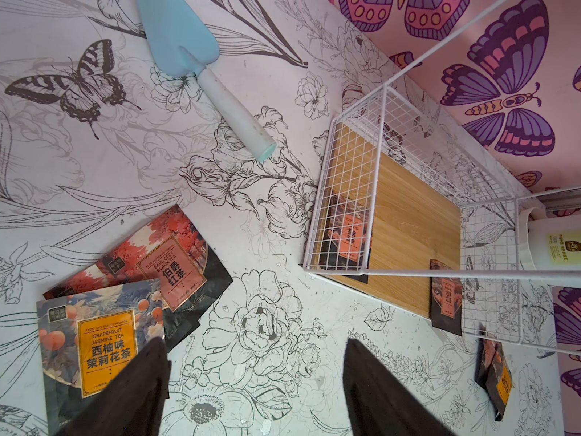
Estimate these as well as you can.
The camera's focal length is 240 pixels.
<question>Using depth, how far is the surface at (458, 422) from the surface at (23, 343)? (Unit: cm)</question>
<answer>53.6</answer>
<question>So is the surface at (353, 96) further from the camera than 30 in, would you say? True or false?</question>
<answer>False</answer>
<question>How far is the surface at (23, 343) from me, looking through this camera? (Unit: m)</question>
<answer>0.146</answer>
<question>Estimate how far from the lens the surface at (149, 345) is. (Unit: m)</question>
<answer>0.083</answer>
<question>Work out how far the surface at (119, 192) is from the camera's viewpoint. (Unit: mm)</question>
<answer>190</answer>
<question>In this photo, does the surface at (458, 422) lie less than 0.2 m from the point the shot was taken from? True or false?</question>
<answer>False</answer>
